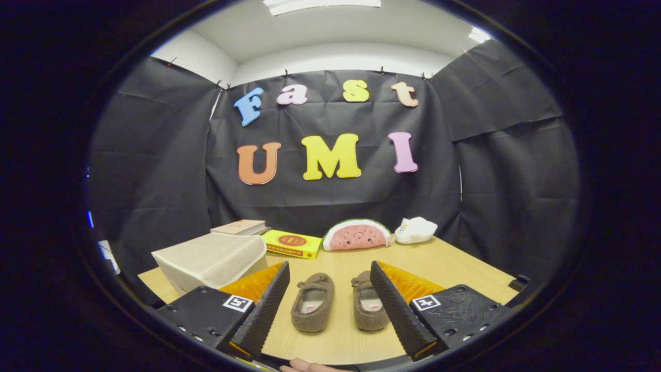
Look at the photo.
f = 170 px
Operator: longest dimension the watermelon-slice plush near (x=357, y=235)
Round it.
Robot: 28 cm
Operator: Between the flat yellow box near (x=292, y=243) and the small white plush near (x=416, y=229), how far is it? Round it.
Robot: 53 cm
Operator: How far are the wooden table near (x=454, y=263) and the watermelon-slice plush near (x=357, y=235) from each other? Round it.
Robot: 43 cm
